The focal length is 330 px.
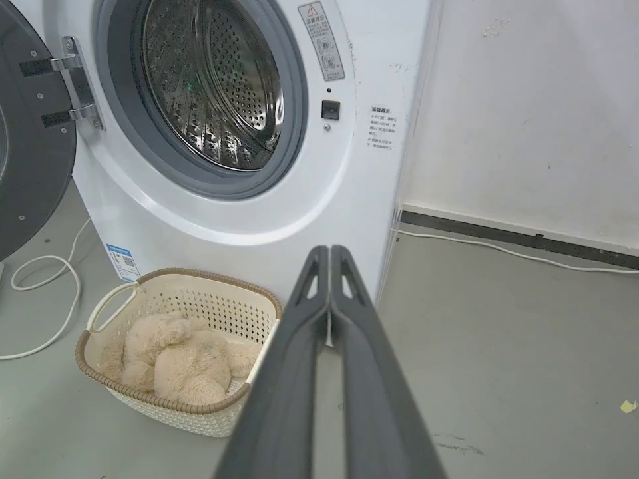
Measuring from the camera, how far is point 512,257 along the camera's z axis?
3.079 feet

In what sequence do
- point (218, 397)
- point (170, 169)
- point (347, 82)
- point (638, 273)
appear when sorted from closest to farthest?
1. point (347, 82)
2. point (218, 397)
3. point (170, 169)
4. point (638, 273)

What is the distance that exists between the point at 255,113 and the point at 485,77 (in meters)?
0.564

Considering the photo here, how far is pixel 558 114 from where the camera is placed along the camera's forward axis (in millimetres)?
753

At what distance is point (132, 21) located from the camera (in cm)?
47.0

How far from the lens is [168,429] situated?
55.6cm

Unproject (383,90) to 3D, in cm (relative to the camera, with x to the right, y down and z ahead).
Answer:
(6.9, -16.1, 35.0)

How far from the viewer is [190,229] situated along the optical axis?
0.601 m

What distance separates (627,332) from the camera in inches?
28.37

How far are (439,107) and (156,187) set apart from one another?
69.4 centimetres

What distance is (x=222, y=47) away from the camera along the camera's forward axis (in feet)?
2.255

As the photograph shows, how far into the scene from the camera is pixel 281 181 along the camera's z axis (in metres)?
0.488

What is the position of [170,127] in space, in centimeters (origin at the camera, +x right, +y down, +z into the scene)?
(-27.0, -20.4, 59.1)

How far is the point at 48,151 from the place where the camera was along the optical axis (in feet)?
1.632

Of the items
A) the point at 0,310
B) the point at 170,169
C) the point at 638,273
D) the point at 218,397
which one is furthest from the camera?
the point at 638,273

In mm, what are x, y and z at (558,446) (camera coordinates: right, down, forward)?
(406, 353, 540)

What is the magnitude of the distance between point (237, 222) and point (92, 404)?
0.424m

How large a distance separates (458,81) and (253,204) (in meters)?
0.608

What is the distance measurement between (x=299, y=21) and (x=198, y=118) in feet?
1.284

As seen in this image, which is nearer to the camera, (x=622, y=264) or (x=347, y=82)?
(x=347, y=82)

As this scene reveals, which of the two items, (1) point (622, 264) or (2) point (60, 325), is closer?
(2) point (60, 325)

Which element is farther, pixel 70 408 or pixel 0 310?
pixel 0 310

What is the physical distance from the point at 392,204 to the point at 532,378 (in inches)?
20.09
